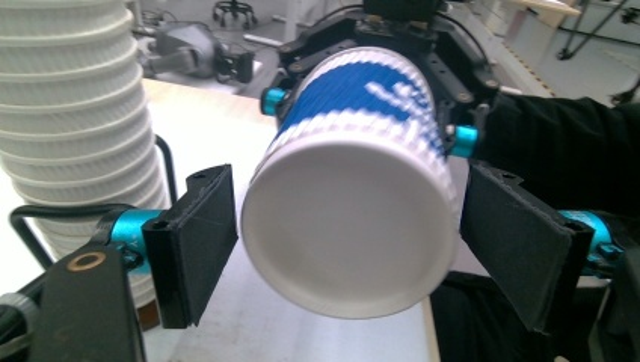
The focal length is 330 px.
1. Say how far the cup at pixel (350, 227) is from pixel (130, 100). (in centimeters) Reply in plain English.
Going straight from the cup at pixel (350, 227) to pixel (130, 100) covers 15.6 cm.
2. Does the cup at pixel (350, 227) sit beyond the 5 cm mark from the camera? (Y/N)
Y
3. Who is nearer to the camera, pixel (5, 138) or pixel (427, 306)? Reply in plain English.
In the comparison between pixel (5, 138) and pixel (427, 306), the closer to the camera is pixel (5, 138).
4. Please report the distance between the lens and pixel (405, 20). (in centimeters) Reply in plain English.
From where the picture was taken, pixel (405, 20) is about 19.3 cm away.
5. Pixel (556, 257) and pixel (130, 100): which one is nearer to the camera? Reply in plain English.
In the comparison between pixel (556, 257) and pixel (130, 100), the closer to the camera is pixel (556, 257).
6. What's the spatial distance between pixel (556, 257) and pixel (405, 20)? (in centimeters) Reply in plain English.
The distance separating pixel (556, 257) and pixel (405, 20) is roughly 16.8 cm.
7. What's the 3D distance pixel (165, 276) to pixel (427, 306)? (in centimeters) Reply in plain English.
Measured in 3D, the distance from pixel (165, 276) to pixel (427, 306) is 29.9 cm.
8. Camera distance of pixel (396, 145)? (in centimeters) Reply in plain English.
In camera coordinates, pixel (396, 145) has a depth of 7.2 cm.
